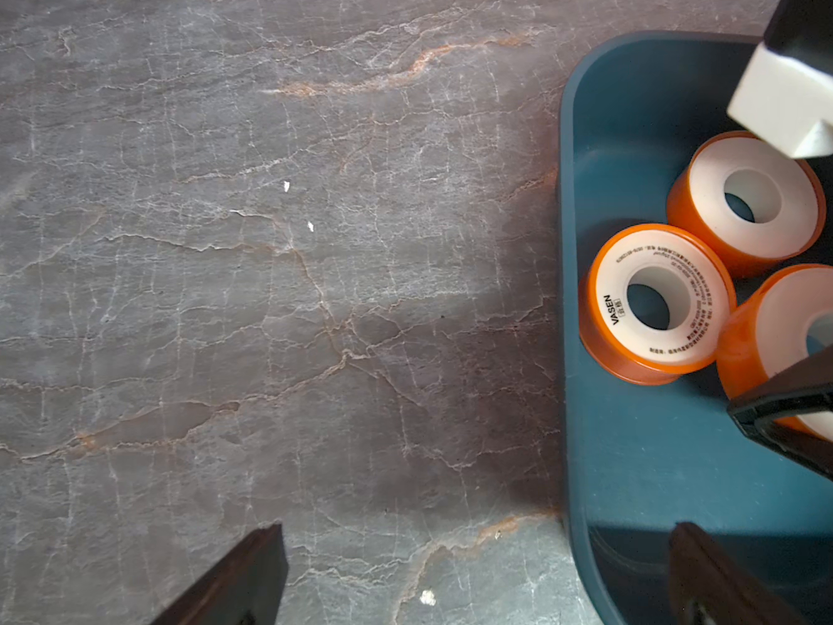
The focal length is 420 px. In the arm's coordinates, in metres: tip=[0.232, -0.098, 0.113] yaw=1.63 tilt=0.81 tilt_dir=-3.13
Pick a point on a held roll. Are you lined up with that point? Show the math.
Held roll: at (788, 312)
Where the gripper would land if lowered straight down: (463, 506)
Gap right in the image ≈ 0.130 m
Gap up in the image ≈ 0.069 m
Image right, in the arm's axes = (cos(yaw), sin(yaw)) = (cos(1.63), sin(1.63)) = (-0.059, 0.998)
Image up, in the arm's axes = (-sin(yaw), cos(yaw)) = (-0.998, -0.059)
Move = gap right × image right + gap up × image up = 0.130 × (-0.059, 0.998) + 0.069 × (-0.998, -0.059) = (-0.077, 0.126) m
Goal = tip + move = (0.232, -0.098) + (-0.077, 0.126) = (0.155, 0.028) m
Length of the move = √((-0.077)² + 0.126²) = 0.148 m
Lined up (within 0.02 m)? 0.148 ≥ 0.02, so no
